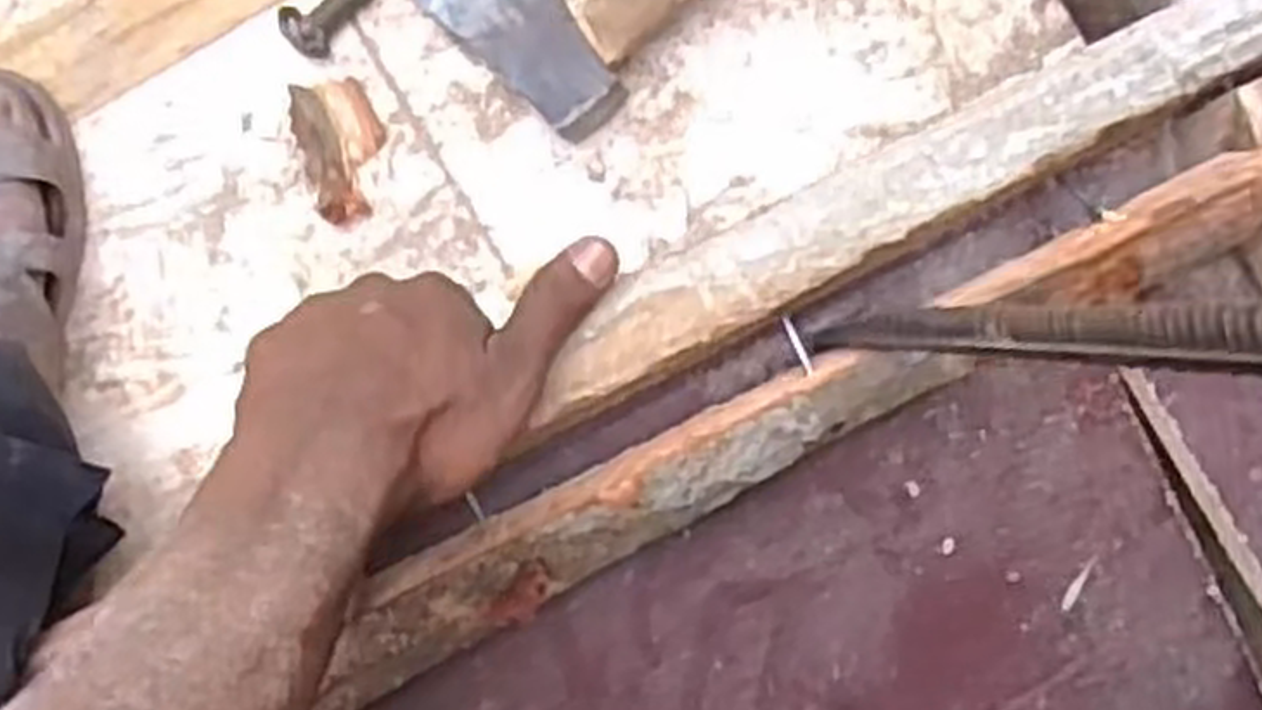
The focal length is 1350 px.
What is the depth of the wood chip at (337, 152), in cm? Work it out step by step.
Opposite edges: (320, 80), (364, 218)
True size: about 6.9 cm
Apparent size = sqrt((364 - 320)^2 + (218 - 80)^2) = 145 px
Depth = focal length * true size / apparent size = 1350 * 6.9 / 145 = 64.2 cm
